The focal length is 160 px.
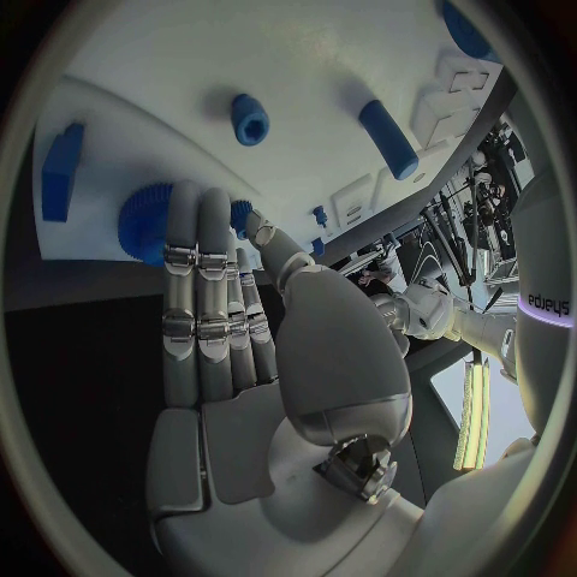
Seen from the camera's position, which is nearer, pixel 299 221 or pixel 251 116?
pixel 251 116

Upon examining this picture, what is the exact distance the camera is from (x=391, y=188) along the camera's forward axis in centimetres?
18.7

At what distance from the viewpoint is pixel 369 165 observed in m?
0.135

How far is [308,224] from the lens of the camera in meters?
0.218

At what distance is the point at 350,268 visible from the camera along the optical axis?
1.545m

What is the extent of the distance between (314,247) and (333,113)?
222 mm

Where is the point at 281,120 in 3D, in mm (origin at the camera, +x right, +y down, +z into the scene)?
(-1, -71, 69)

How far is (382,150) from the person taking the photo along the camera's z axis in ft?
0.217

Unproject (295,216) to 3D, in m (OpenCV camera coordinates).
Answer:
(0.014, -0.067, 0.184)

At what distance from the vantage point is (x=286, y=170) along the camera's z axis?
0.108 m

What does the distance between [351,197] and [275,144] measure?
12.7 cm

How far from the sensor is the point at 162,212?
0.076m

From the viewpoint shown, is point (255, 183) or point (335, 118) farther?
point (255, 183)

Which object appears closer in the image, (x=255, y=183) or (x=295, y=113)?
(x=295, y=113)

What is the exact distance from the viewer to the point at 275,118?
0.066 metres

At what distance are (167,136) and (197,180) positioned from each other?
0.108 feet

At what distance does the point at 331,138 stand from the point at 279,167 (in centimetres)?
4.0
